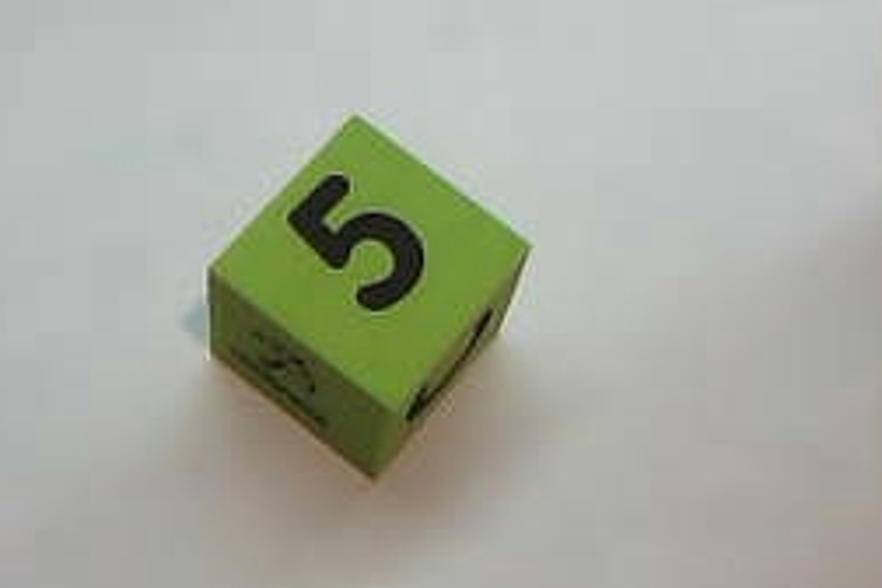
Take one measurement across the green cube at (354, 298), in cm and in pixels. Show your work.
Real size: about 6.4 cm
Edges: (276, 398), (445, 183)
Apparent size = sqrt((445 - 276)^2 + (398 - 183)^2) = 273 px
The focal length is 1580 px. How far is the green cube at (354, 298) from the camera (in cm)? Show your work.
Depth = focal length * real size / apparent size = 1580 * 6.4 / 273 = 37.0 cm
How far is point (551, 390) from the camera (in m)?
0.393
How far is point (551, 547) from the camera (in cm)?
37.6
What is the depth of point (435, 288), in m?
0.343
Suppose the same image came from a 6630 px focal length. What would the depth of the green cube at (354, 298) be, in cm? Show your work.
Depth = focal length * real size / apparent size = 6630 * 6.4 / 273 = 155.4 cm
